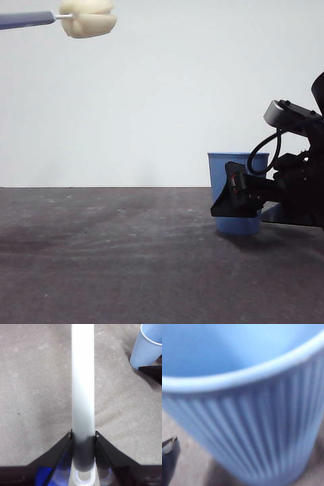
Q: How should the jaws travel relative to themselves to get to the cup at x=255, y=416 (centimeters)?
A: right: 0.0, up: 4.5, back: 5.7
